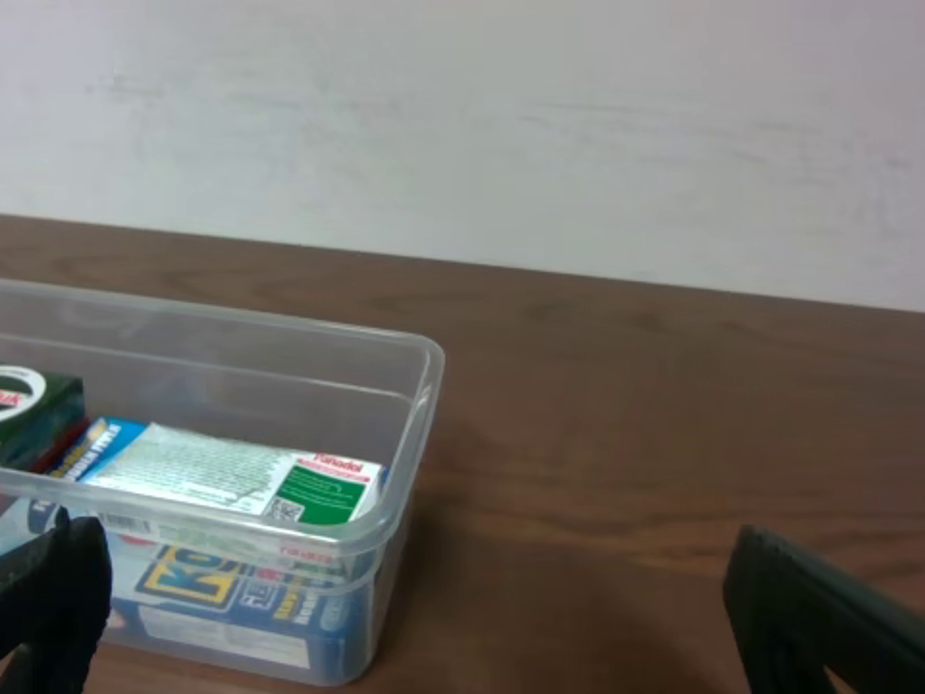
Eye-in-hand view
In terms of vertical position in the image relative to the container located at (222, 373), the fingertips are further down.
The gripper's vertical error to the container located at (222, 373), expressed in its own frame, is 7.9cm down.
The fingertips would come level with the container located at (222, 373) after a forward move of 22.0cm.
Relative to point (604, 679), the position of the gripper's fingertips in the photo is higher.
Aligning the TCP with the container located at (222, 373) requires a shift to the left.
